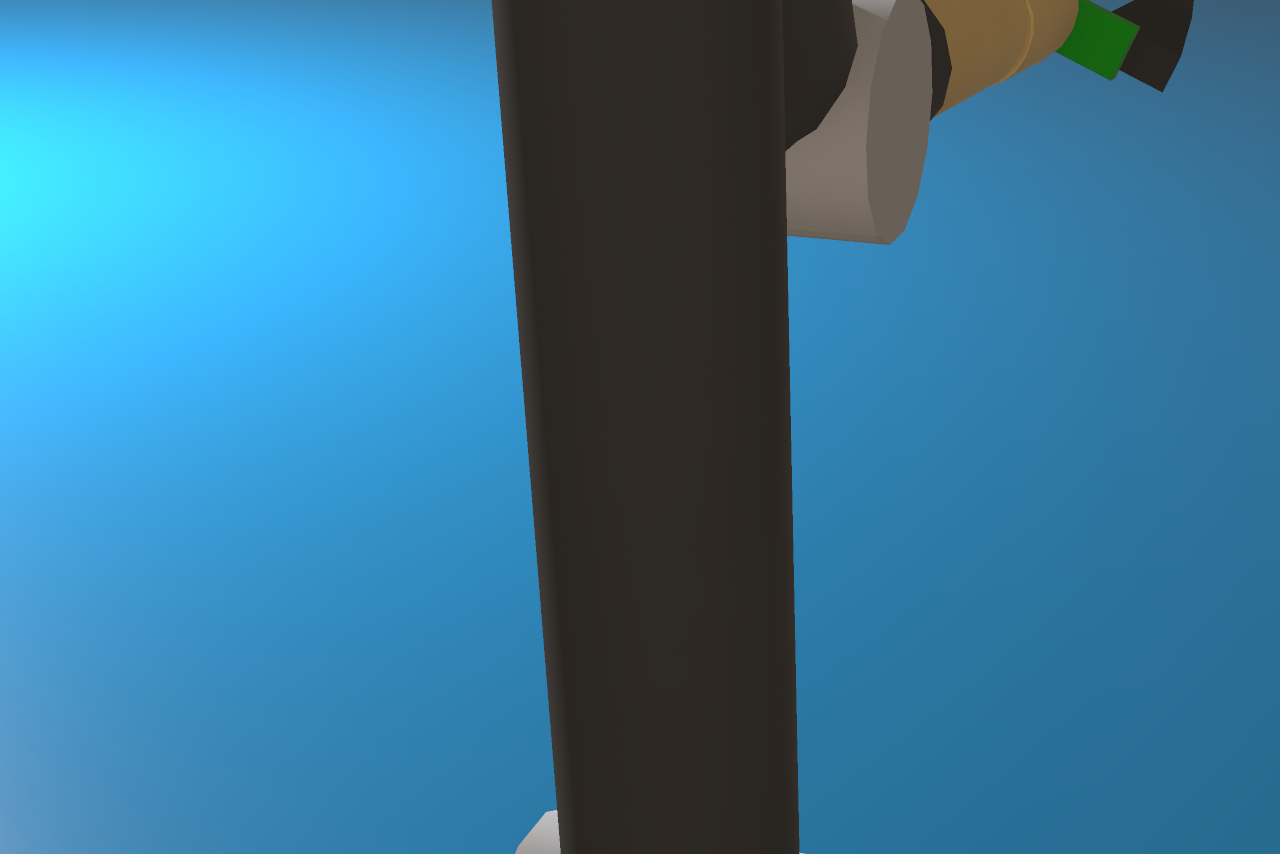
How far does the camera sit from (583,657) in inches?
16.07

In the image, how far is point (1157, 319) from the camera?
1.306m

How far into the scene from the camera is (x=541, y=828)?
18.48 inches

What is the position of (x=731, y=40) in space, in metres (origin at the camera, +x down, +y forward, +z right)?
(-0.065, 0.355, 0.015)

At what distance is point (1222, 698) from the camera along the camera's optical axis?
33.02 inches

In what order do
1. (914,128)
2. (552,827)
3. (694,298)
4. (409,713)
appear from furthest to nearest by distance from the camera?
(409,713)
(914,128)
(552,827)
(694,298)

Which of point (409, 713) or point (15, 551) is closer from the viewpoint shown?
point (409, 713)

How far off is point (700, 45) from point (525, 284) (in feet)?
0.190

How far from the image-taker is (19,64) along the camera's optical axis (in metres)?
2.155

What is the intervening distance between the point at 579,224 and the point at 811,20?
14.2cm

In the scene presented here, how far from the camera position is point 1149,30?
2.402 ft

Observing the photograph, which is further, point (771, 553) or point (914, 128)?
point (914, 128)

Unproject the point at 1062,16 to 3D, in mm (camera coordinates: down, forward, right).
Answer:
(-138, 707, 142)

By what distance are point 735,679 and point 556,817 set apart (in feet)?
0.281

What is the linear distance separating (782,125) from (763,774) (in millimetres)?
132

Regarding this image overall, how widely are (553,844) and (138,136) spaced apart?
146.9cm

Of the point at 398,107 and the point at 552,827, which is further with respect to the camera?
the point at 398,107

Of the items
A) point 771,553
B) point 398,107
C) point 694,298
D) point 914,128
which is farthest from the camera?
point 398,107

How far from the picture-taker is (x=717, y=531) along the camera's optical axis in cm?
39.2

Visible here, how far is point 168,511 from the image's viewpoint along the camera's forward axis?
1.033m

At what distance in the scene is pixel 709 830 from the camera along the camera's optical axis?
420 millimetres

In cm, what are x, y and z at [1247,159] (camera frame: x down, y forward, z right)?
(-21.6, 170.2, 49.0)

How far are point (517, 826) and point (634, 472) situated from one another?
1.298ft
